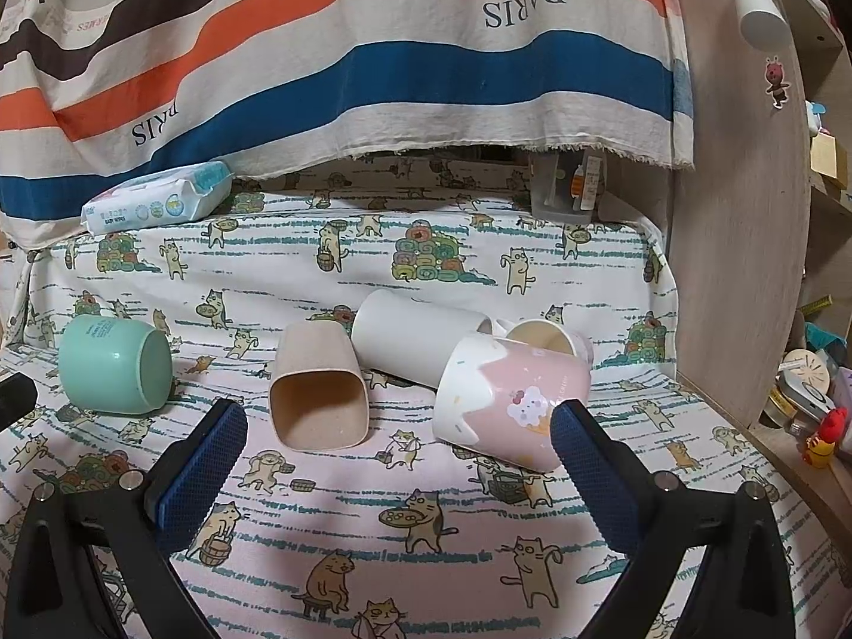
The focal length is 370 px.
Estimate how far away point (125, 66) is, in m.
0.332
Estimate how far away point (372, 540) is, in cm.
17.3
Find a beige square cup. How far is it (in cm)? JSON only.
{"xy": [317, 389], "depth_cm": 30.4}
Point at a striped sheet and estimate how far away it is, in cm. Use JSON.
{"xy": [274, 33], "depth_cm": 32.9}
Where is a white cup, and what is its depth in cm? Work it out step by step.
Position in the image: (407, 338)
Endpoints: (409, 379), (428, 302)
Size in the image = √((428 - 409)² + (379 - 302)²) = 79 px
Physical size ≈ 7.1 cm
Depth = focal length × physical size / size in the image = 370 × 7.1 / 79 = 33.3 cm
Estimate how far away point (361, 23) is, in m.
0.284
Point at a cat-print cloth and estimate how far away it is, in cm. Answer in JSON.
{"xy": [400, 549], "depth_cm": 16.8}
